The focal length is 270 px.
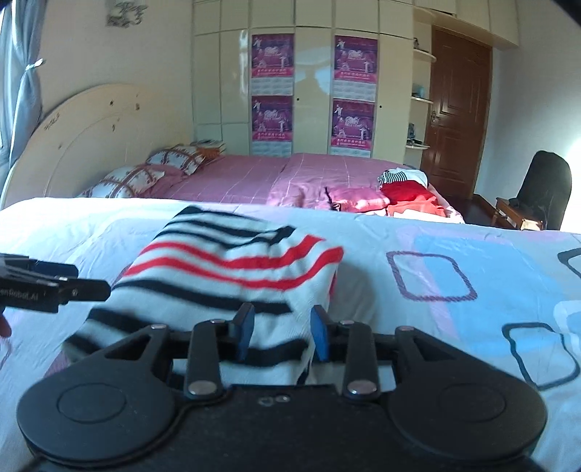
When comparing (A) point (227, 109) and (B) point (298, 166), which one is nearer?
(B) point (298, 166)

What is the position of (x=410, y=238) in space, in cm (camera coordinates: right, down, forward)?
(20.6, -1.9, 40.8)

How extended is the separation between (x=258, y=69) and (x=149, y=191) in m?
1.711

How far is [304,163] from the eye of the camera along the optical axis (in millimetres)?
1741

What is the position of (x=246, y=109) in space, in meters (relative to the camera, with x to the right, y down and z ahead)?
(-0.367, -1.386, 2.405)

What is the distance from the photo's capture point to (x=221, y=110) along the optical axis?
2.435 meters

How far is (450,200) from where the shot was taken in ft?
9.073

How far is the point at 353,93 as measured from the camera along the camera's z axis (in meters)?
2.185

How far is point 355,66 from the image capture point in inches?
80.21

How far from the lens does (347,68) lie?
2057 mm

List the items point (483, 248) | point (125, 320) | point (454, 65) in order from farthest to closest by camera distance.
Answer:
point (454, 65), point (483, 248), point (125, 320)

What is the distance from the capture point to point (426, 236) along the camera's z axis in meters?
0.417

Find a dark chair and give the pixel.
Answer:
[537, 192]

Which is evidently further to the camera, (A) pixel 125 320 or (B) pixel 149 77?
(B) pixel 149 77

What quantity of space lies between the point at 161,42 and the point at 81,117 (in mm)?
1170

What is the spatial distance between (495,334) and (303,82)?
2579 millimetres

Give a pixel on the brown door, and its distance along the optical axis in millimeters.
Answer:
(458,120), 2489 millimeters

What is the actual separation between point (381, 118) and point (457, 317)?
2535 mm

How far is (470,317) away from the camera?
0.834 feet

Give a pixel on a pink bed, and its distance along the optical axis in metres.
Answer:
[254,178], 1.628 metres
